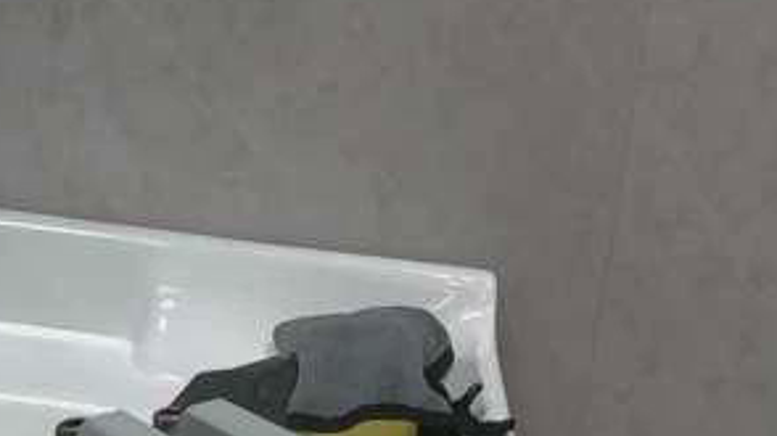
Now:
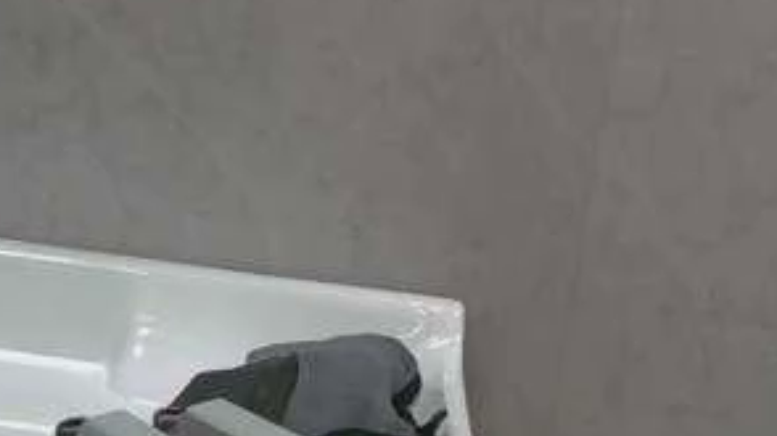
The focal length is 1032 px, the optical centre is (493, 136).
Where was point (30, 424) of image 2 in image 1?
[54, 400]
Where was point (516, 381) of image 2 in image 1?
[550, 354]
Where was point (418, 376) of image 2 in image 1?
[451, 349]
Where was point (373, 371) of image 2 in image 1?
[404, 344]
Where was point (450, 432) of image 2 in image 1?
[485, 405]
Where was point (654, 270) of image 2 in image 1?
[691, 239]
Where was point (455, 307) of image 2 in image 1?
[488, 278]
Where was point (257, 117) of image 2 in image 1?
[281, 84]
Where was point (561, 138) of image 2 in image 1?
[595, 103]
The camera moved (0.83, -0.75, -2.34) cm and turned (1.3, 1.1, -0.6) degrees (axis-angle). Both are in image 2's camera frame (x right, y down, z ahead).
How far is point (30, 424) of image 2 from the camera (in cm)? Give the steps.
Match in image 1: (54, 400)
Lens distortion: small
Without the rotation = (54, 400) rotated by (-1.3, -1.1, 0.6) degrees = (25, 423)
Shift in x = 25 - 30 = -5 px, too small to triangulate
Depth ≈ 58.5 cm
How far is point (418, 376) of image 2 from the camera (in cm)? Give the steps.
Match in image 1: (451, 349)
Lens distortion: small
Without the rotation = (451, 349) rotated by (-1.3, -1.1, 0.6) degrees = (429, 373)
Shift in x = 429 - 418 = 11 px
Pixels from centre = 429 - 493 = -64 px
Depth = (focal length * move right - pixels from centre * move ahead) / shift = (1032 * 0.83 - (-64) * (-2.34)) / 11 = (856.56 - 149.76) / 11 = 706.8 / 11 = 64.3 cm
